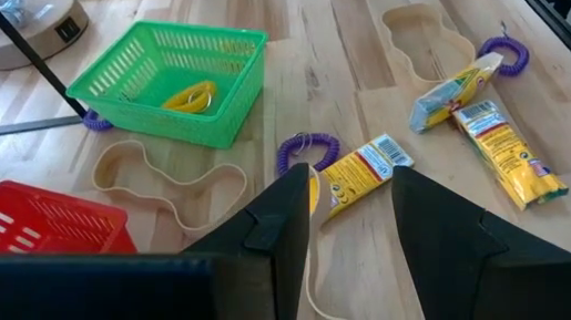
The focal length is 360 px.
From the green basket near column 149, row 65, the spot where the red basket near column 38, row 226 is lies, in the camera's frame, 0.03 m to the left, 0.14 m down and 0.12 m back.
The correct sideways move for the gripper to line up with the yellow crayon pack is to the right.
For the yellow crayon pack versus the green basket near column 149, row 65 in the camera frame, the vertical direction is down.
